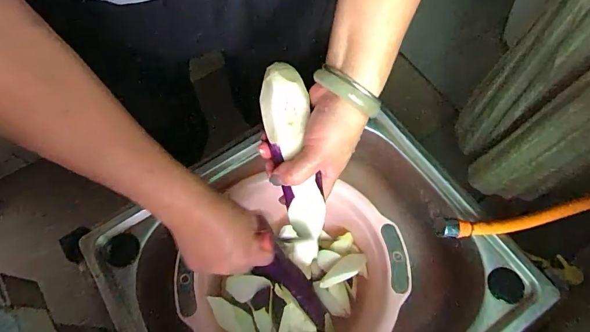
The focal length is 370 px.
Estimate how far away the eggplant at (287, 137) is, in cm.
37.4
